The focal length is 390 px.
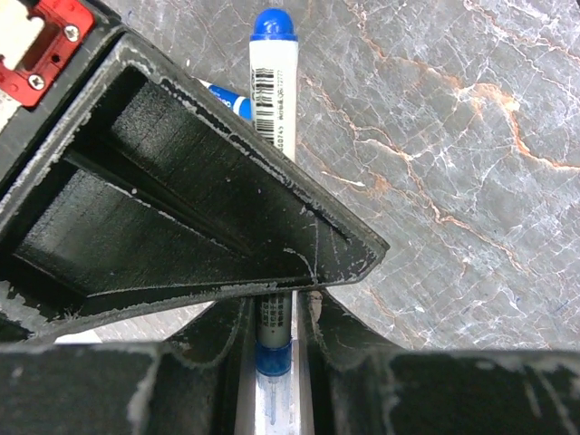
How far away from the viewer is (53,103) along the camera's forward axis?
0.064 m

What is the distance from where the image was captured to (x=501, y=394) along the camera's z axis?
32mm

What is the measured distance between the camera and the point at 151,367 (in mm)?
34

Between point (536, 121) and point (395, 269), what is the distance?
0.451 ft

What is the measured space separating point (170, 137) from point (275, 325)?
0.060 meters

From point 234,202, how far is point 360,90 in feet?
0.621

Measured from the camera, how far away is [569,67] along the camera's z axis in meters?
0.200

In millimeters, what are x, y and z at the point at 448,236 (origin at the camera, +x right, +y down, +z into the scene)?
(109, 13, 270)

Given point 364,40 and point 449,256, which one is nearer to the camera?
point 364,40

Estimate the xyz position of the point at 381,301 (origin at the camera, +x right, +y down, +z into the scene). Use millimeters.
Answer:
(75, 69, 322)

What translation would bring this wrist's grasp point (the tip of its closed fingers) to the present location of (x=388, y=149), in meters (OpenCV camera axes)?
(0.070, -0.065, 0.115)

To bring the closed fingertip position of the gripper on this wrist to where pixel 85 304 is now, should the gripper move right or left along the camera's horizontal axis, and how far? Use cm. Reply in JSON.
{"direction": "left", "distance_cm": 4.5}

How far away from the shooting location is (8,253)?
8.4 centimetres

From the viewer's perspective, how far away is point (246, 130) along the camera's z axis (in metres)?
0.084

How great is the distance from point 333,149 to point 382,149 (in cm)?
3.6

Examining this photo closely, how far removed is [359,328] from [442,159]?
19.4 centimetres

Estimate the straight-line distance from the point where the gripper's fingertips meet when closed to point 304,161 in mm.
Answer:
163

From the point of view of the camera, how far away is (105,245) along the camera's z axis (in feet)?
0.300

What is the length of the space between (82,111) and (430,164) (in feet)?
0.743

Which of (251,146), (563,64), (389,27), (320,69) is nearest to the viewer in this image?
(251,146)

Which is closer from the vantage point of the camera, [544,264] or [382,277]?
[544,264]

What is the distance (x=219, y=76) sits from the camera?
0.995ft

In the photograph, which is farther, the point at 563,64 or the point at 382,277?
the point at 382,277

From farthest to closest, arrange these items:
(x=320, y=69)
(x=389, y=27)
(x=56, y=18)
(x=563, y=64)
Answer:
(x=320, y=69)
(x=389, y=27)
(x=563, y=64)
(x=56, y=18)

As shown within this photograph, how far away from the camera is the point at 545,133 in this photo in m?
0.217

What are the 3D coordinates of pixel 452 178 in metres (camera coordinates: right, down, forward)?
(0.104, -0.025, 0.252)

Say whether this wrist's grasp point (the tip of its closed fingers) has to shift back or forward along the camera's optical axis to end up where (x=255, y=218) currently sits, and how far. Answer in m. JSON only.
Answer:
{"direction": "back", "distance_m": 0.052}
